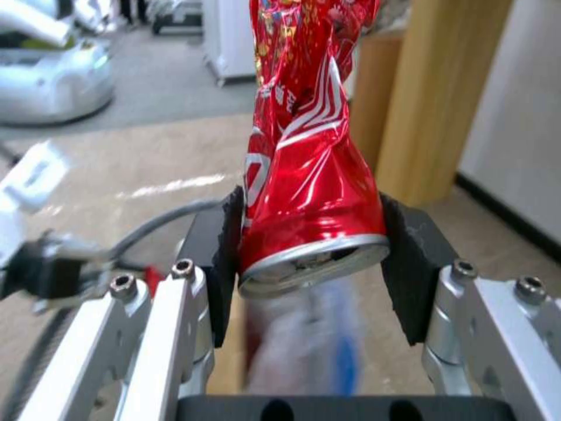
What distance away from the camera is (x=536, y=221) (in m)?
1.012

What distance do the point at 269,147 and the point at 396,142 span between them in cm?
92.1

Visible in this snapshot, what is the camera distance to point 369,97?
1.047 m

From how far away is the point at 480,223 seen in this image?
1.064 metres

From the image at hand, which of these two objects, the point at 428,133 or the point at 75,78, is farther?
the point at 75,78

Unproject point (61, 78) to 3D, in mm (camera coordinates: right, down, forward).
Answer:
(-1117, -509, 1429)

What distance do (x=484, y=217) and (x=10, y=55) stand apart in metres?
2.222

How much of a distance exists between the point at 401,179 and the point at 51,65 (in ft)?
5.563

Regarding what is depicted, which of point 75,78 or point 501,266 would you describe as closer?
point 501,266

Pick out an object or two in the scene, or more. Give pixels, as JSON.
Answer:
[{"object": "can", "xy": [306, 164]}]

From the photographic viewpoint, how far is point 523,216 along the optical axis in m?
1.044

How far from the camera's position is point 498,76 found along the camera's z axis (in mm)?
1056

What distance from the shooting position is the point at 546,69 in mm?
931

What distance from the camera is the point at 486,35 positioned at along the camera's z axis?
88.4 centimetres

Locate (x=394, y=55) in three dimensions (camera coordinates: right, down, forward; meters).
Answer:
(0.404, -0.422, 1.017)

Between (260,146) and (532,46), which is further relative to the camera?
(532,46)

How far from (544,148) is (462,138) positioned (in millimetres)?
241

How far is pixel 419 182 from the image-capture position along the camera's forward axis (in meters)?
1.075
